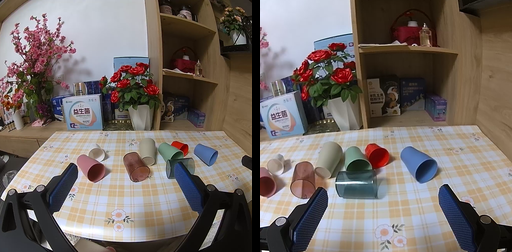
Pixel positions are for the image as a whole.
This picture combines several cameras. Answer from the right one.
I'm curious how long the blue cup located at column 419, row 164 is. Give it in inches. Round it. Digits only.
5
Estimate the distance that separates the dark teal cup located at column 357, row 184 and the red cup located at column 377, row 155. Give it in inches. Round it. Digits only.
6
Which is nearer to us in this shot, the green cup located at column 357, row 159 or the dark teal cup located at column 357, row 184?
dark teal cup
In this image, is the blue cup located at column 419, row 164 narrower than 2 inches? (Y/N)
N.
Between the checked table located at column 472, row 142 and the beige cup located at column 329, row 159, which is at greater depth?
checked table
